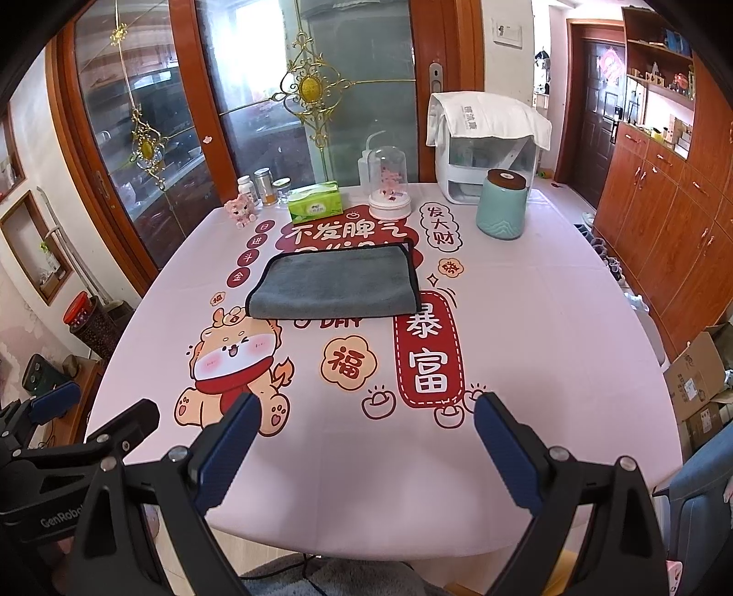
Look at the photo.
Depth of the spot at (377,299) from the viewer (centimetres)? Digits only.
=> 45.1
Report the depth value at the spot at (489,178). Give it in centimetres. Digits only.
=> 50.0
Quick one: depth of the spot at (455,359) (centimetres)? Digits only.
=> 38.7
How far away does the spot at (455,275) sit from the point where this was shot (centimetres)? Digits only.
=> 50.0
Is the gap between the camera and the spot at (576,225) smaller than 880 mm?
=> nope
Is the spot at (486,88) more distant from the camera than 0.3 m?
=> yep
